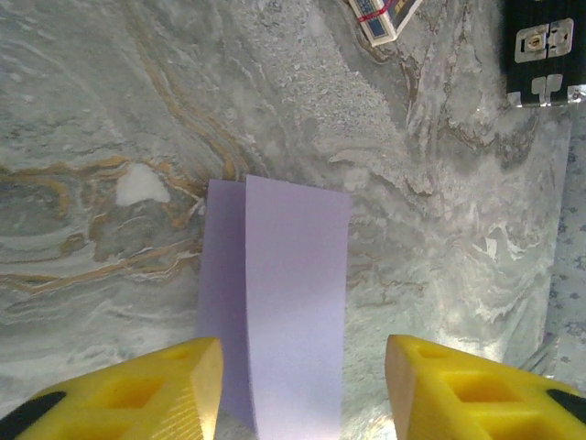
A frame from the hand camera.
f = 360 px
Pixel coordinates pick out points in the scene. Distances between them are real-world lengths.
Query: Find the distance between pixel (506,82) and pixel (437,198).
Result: Roughly 14.0 centimeters.
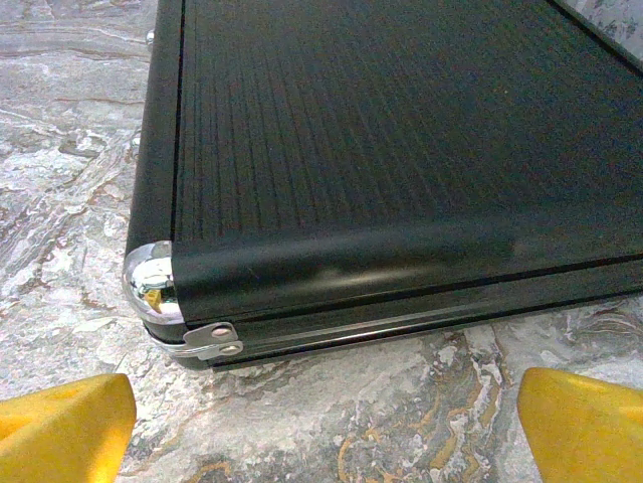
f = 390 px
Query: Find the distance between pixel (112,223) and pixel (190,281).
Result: Roughly 12.1 centimeters.
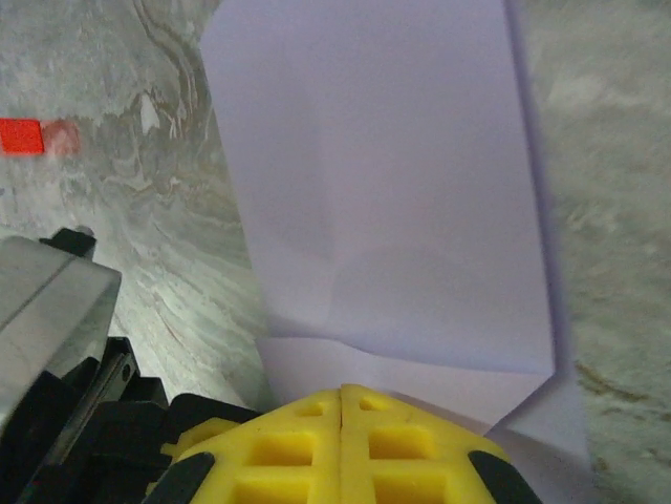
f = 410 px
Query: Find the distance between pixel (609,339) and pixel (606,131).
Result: Roughly 3.6 centimeters.
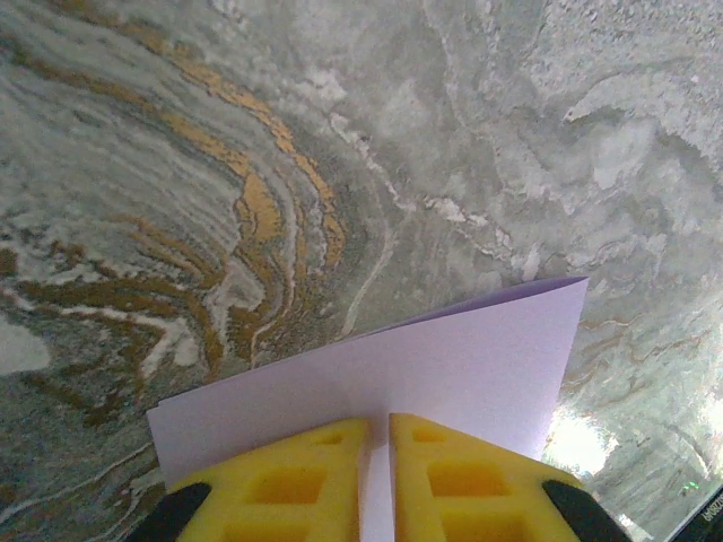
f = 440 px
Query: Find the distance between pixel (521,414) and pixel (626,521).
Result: Roughly 16.6 centimeters.
